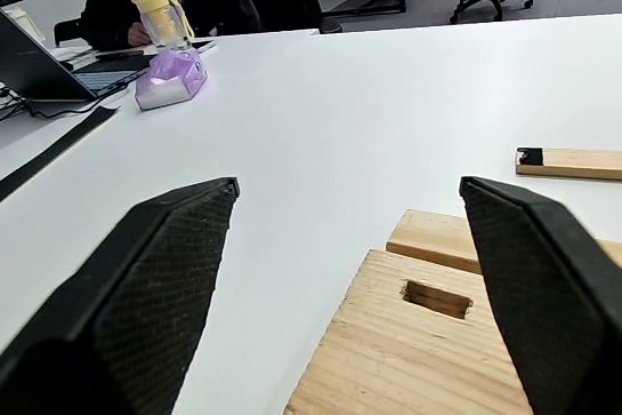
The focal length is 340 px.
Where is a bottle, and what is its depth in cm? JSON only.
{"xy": [166, 25], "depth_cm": 75.1}
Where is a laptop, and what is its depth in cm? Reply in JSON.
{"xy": [42, 69], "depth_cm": 68.2}
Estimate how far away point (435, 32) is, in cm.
60.9
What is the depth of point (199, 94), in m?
0.621
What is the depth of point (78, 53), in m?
1.137
